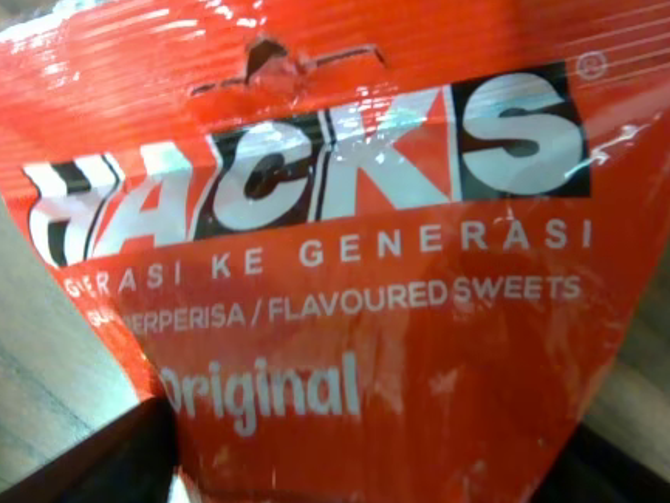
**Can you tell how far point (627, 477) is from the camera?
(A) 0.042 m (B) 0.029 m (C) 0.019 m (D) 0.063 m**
(D) 0.063 m

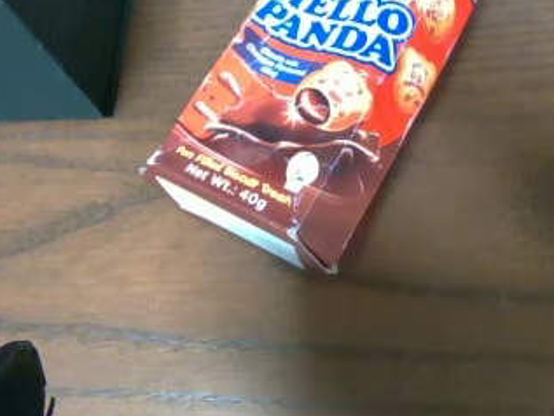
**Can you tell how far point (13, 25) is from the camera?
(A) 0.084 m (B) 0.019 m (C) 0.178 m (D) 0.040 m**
(C) 0.178 m

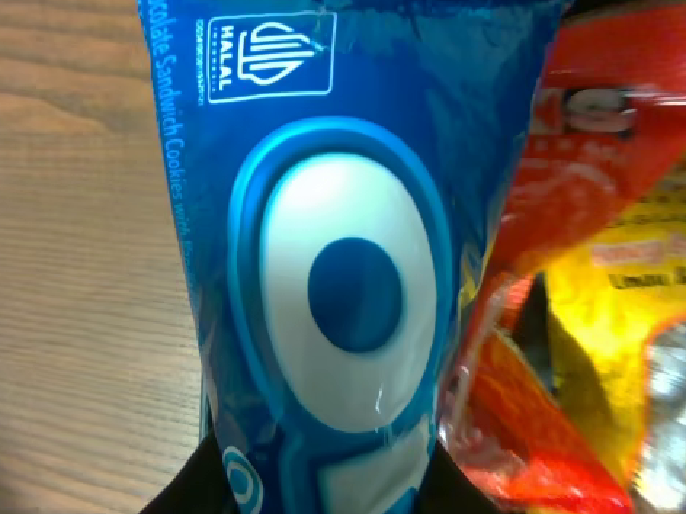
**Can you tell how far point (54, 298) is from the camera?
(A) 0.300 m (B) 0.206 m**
(B) 0.206 m

